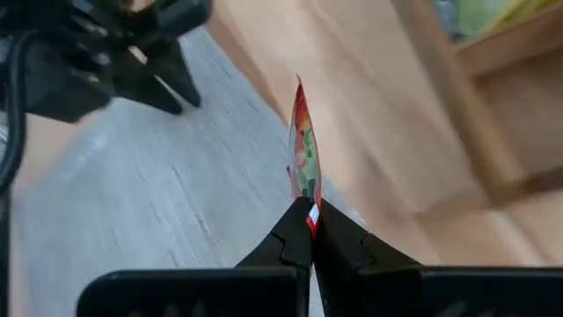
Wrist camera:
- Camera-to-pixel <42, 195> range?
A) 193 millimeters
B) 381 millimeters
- B
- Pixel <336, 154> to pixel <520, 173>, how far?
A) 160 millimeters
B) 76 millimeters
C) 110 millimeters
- C
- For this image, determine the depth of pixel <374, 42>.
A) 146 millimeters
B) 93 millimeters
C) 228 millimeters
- C
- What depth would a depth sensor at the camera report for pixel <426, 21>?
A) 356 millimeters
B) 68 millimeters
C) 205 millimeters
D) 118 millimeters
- C
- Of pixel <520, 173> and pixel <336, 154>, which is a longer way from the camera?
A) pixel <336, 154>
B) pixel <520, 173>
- A
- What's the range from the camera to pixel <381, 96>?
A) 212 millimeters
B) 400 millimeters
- A
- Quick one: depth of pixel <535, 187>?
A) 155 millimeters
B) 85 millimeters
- A
